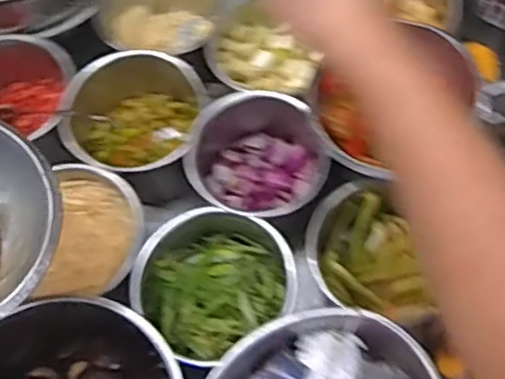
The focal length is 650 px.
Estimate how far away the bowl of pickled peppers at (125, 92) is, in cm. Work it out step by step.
Edges: (61, 102), (208, 102)
Physical size ≈ 13.7 cm
Size in pixels = 208 − 61 = 147 px
Depth = focal length × physical size / size in pixels = 650 × 13.7 / 147 = 60.6 cm
